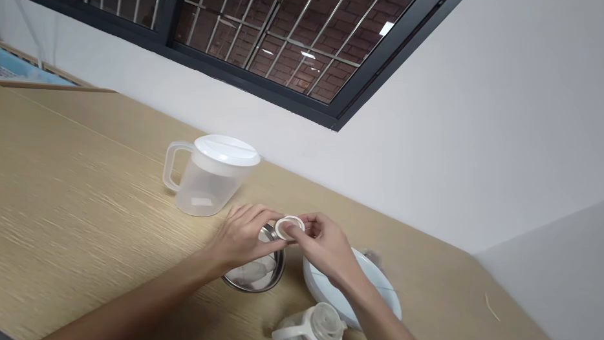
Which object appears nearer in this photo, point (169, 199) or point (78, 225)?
point (78, 225)

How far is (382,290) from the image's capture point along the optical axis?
17.34 inches

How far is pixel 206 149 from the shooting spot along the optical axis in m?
0.329

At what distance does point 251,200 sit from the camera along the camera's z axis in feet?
1.914

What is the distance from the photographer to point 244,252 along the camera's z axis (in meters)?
0.266

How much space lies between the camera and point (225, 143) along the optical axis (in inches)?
14.17

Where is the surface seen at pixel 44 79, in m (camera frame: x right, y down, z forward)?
(-1.281, -0.604, 0.735)

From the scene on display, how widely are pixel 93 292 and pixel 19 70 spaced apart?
153.1cm

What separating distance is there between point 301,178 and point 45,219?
2.322 feet

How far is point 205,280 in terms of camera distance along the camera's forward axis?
0.241 meters

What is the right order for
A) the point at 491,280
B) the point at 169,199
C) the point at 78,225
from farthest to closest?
the point at 491,280 > the point at 169,199 > the point at 78,225

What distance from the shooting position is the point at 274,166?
0.810m

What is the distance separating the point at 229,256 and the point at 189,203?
9.47 inches

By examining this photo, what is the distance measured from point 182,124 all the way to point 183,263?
2.532 ft

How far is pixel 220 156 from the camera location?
1.115 feet

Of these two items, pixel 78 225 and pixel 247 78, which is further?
pixel 247 78

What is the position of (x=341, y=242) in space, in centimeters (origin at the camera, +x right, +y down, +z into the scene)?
(5.0, 13.0, 29.3)

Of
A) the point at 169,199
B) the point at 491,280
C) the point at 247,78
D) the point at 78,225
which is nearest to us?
the point at 78,225

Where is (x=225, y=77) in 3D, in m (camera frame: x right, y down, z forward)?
(-0.304, -0.490, 0.744)

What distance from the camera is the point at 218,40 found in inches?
59.21

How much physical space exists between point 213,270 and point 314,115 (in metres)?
0.727

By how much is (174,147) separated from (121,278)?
0.912 ft

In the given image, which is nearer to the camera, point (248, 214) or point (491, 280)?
point (248, 214)
